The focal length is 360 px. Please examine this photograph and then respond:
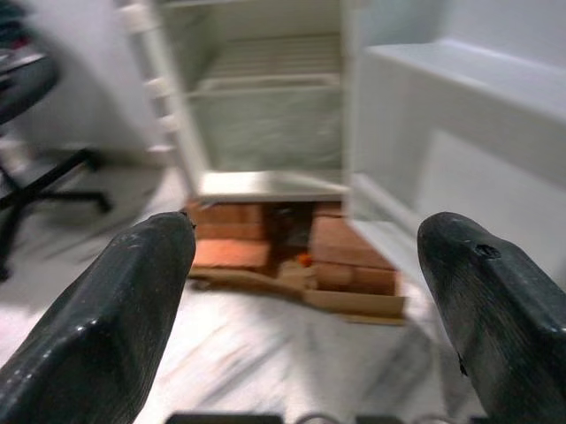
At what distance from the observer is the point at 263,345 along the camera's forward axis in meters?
0.811

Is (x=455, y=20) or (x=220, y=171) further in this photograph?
(x=220, y=171)

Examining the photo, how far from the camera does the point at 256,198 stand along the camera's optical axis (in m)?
0.846

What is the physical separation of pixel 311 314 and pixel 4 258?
89.7 cm

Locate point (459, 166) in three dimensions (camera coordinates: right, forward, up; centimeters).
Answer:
(21.5, 44.2, 5.6)

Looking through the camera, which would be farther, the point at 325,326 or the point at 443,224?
the point at 325,326

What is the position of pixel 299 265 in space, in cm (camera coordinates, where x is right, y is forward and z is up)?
(3.5, 92.6, -13.9)

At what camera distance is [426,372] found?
73.8 centimetres

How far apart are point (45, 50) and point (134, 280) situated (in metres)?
1.249

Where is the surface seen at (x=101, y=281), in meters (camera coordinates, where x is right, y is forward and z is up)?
(-0.033, 0.063, -0.012)

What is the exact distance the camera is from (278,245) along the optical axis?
3.134 ft

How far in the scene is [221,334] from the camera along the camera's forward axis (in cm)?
84.0

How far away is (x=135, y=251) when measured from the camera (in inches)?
2.76

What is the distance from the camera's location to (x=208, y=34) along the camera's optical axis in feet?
2.761

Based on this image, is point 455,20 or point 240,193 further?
point 240,193

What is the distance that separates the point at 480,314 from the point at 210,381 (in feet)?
2.622

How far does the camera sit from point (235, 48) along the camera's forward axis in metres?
0.882

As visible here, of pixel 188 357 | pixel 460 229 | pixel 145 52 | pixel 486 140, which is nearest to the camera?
pixel 460 229

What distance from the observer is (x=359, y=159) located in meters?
0.554

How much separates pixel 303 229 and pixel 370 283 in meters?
0.251

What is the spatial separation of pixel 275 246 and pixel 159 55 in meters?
0.523

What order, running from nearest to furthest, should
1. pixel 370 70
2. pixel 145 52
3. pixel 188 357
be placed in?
1. pixel 370 70
2. pixel 145 52
3. pixel 188 357

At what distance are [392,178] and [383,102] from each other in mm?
123
